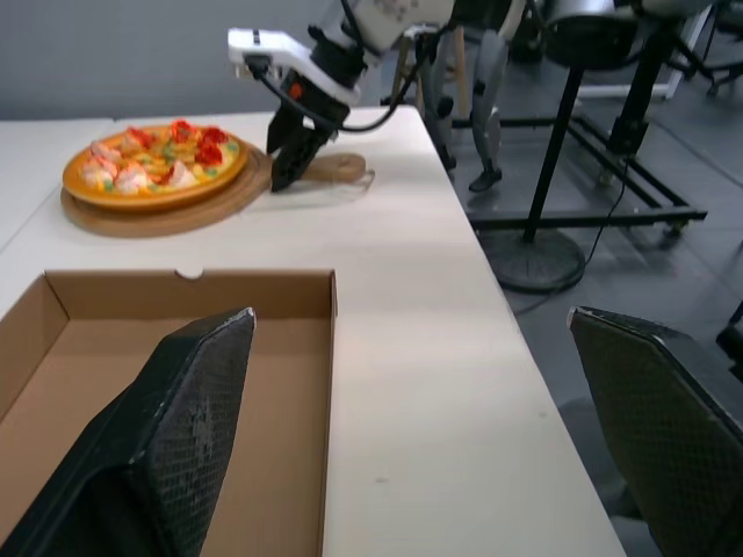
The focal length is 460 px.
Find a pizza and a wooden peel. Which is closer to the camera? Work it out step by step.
Pizza: pixel (153, 161), depth ≈ 43.8 cm
Wooden peel: pixel (344, 167), depth ≈ 48.5 cm
Comparison: 43.8 < 48.5
Closer: pizza
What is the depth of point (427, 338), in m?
0.320
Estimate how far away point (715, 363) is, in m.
0.068
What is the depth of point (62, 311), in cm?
31.1
